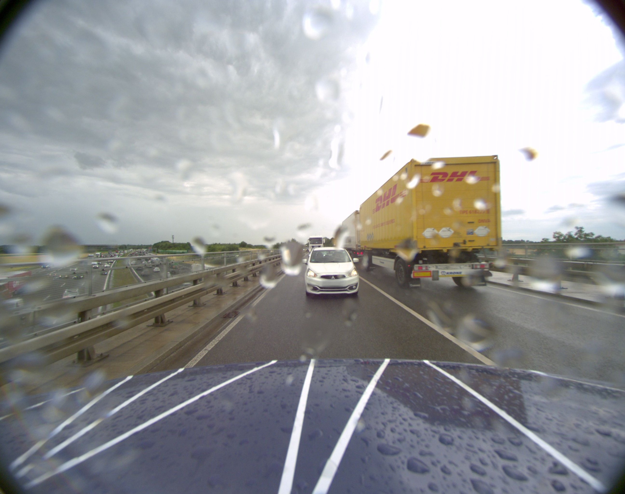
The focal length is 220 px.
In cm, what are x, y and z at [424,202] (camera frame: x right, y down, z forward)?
(277, -117, 548)

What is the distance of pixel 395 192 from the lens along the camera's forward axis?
7.42m

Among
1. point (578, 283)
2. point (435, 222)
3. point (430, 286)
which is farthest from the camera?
point (578, 283)

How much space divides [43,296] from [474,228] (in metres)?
64.4

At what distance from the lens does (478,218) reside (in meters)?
4.29

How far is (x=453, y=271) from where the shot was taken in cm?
487

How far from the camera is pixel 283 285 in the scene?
31.0 ft

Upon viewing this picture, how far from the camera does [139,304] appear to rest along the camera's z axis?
3627 millimetres

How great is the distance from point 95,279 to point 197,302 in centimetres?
179

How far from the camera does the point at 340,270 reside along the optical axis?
6.91 meters

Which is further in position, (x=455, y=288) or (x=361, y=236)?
(x=361, y=236)

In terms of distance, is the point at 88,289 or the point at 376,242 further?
the point at 376,242

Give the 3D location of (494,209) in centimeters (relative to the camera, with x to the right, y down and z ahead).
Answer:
(353, -79, 428)

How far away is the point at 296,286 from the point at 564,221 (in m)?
7.70

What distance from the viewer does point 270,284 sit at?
32.2 ft

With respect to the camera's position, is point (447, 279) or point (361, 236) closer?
point (447, 279)

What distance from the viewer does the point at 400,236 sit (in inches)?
284

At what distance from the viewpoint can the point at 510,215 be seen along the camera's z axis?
4295 mm

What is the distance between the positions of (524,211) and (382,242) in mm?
5055

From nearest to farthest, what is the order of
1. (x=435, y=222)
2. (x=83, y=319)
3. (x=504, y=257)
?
(x=83, y=319), (x=504, y=257), (x=435, y=222)

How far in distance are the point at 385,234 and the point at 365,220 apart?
452 cm

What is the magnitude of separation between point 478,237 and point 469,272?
0.91 metres

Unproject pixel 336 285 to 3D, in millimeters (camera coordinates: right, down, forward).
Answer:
(656, 1071, 6484)
